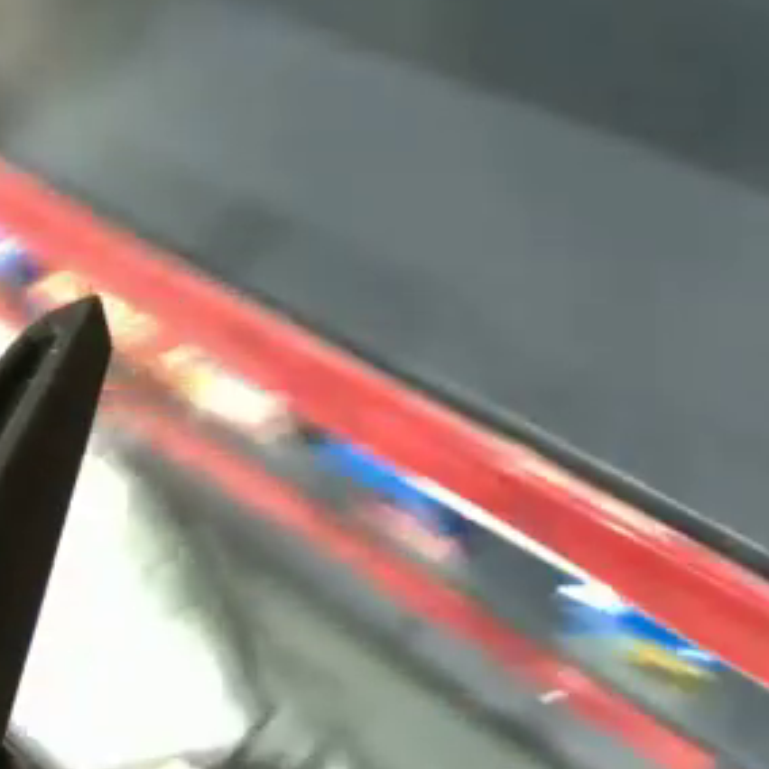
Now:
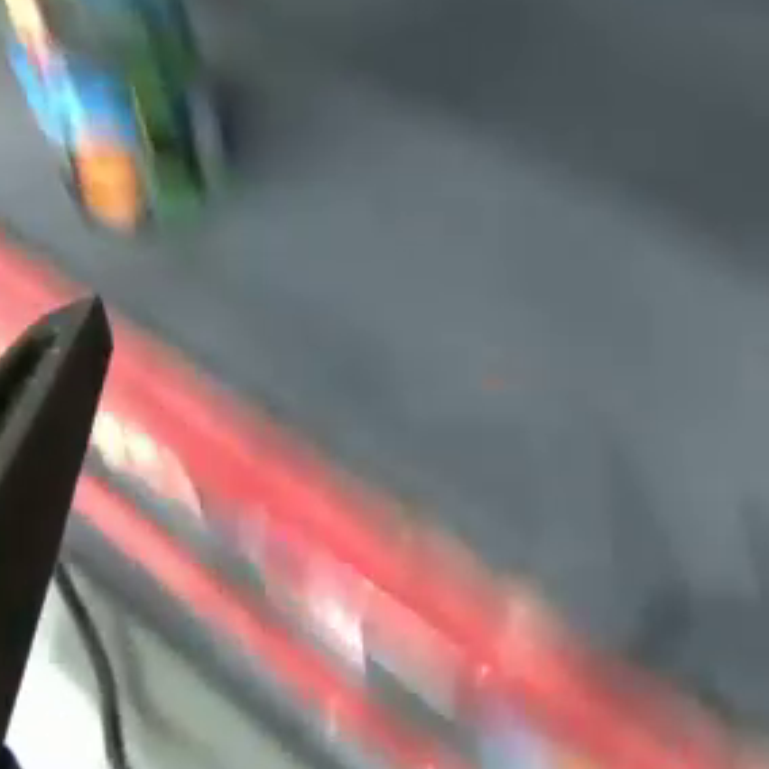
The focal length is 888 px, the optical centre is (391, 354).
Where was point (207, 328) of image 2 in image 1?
[290, 279]
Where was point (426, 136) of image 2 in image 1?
[460, 86]
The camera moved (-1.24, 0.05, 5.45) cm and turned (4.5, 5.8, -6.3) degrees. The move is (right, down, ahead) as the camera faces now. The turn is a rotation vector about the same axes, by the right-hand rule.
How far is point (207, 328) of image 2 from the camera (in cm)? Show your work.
Match in image 1: (290, 279)
Lens distortion: small
Without the rotation = (290, 279) rotated by (-4.5, -5.8, 6.3) degrees = (203, 332)
Disparity in x = 203 − 207 = -4 px, too small to triangulate
Estimated depth ≈ 31.8 cm
